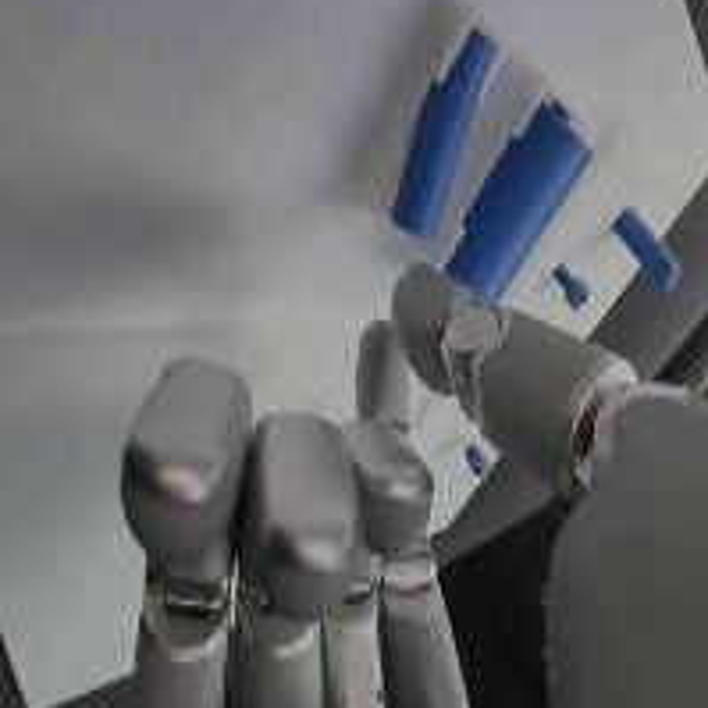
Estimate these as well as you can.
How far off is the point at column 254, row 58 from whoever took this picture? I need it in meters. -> 0.113
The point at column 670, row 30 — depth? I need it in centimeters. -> 16.6
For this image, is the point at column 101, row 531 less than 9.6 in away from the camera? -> Yes.
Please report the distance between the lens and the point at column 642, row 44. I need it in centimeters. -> 16.5
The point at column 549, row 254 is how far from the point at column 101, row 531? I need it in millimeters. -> 230
